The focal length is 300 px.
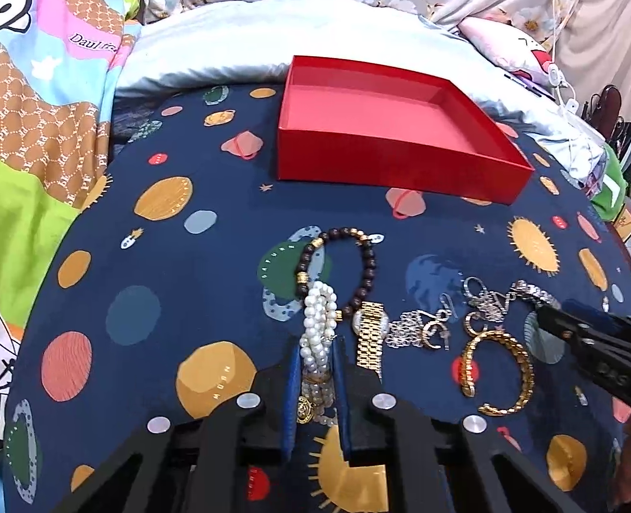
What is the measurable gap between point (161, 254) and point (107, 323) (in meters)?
0.06

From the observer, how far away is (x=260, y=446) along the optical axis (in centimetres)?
5.9

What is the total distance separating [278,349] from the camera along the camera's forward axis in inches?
6.17

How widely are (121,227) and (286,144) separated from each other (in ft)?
0.48

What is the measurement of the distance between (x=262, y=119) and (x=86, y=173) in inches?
8.58

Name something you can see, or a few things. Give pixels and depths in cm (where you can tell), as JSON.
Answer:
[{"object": "planet-print bedspread", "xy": [133, 263], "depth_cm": 17.9}, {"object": "beaded bracelet", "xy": [340, 263]}]

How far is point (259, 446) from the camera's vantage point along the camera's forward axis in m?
0.06

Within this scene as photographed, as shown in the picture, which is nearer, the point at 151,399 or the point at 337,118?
the point at 151,399

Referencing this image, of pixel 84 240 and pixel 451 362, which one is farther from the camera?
pixel 84 240

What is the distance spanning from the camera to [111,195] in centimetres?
22.0

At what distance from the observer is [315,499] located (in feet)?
0.35

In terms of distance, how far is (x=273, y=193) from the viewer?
231 millimetres

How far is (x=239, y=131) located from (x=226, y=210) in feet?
0.40

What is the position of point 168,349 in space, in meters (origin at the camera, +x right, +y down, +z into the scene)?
(-0.084, 0.052, 0.148)

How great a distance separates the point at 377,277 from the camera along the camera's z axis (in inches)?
7.54

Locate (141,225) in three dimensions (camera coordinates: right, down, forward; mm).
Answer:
(-135, -25, 200)

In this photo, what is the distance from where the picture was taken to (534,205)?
270 mm
